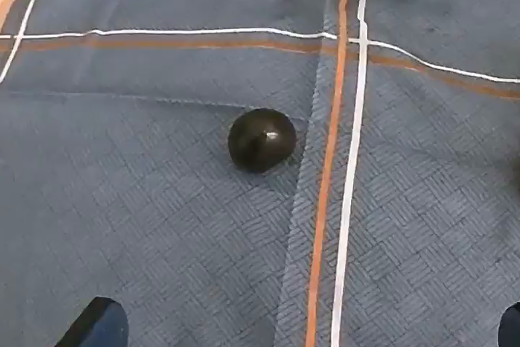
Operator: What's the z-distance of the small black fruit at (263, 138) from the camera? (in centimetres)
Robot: The camera is 17.1 cm from the small black fruit at (263, 138).
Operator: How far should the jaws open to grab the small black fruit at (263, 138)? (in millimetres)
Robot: Around 27 mm, I'd say.
